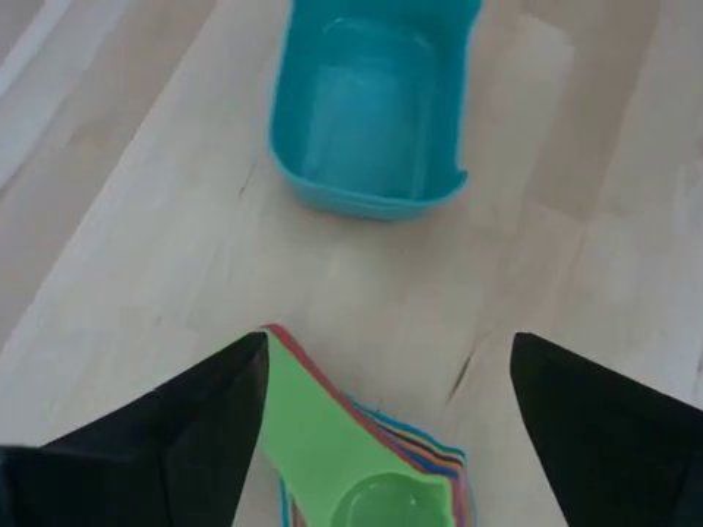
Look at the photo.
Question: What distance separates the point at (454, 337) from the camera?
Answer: About 28.2 centimetres.

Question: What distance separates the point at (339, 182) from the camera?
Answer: About 29.4 centimetres.

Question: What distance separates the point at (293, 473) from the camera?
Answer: About 18.9 centimetres.

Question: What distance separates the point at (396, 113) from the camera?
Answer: About 30.9 centimetres.

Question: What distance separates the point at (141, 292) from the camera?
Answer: About 26.7 centimetres.

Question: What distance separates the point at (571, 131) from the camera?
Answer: About 32.3 centimetres.

